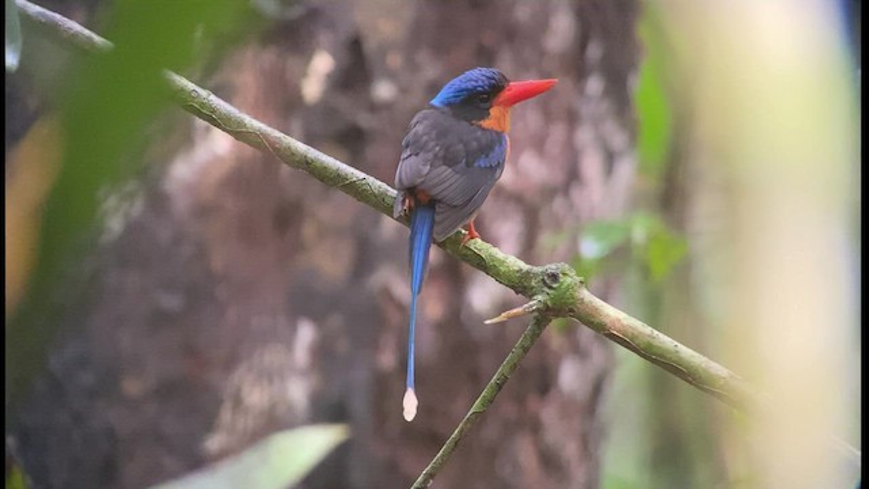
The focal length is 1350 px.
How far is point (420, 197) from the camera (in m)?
0.71
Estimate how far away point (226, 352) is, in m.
1.01
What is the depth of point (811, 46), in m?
0.58
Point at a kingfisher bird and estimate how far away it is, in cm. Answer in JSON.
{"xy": [452, 169], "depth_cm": 74.9}
